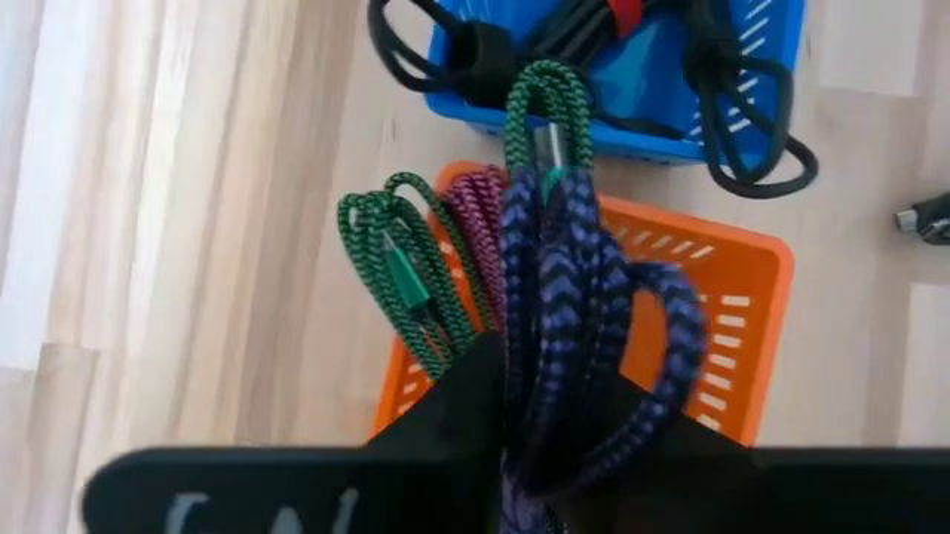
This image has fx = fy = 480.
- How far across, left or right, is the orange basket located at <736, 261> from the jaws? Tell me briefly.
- 7.3 cm right or so.
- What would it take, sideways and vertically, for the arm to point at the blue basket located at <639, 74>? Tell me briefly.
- Go 5.8 cm right and 6.5 cm up.
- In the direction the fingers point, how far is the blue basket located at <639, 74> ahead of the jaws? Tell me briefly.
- Looks like 12.6 cm.
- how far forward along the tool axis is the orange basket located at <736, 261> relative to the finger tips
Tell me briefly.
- Looks like 5.1 cm.
